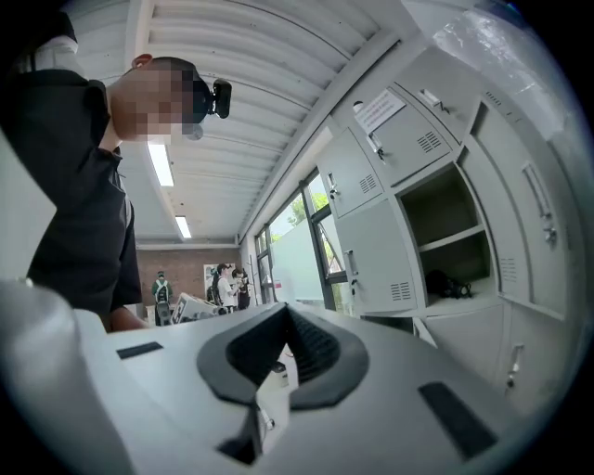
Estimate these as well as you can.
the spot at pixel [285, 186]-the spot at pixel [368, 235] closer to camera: the spot at pixel [368, 235]
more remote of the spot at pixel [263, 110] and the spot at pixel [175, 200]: the spot at pixel [175, 200]
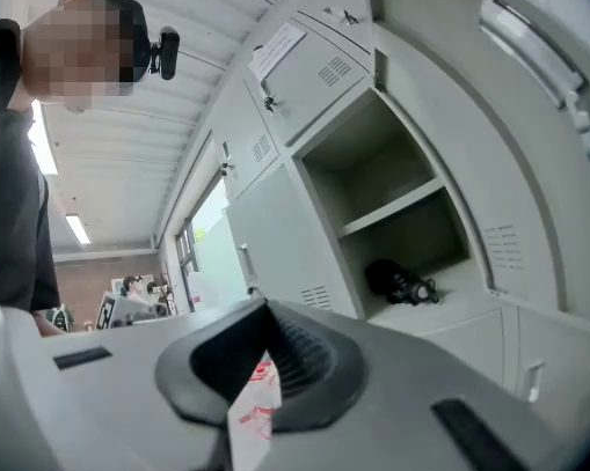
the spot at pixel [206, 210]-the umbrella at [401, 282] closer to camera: the umbrella at [401, 282]
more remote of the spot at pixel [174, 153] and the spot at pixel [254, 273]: the spot at pixel [174, 153]
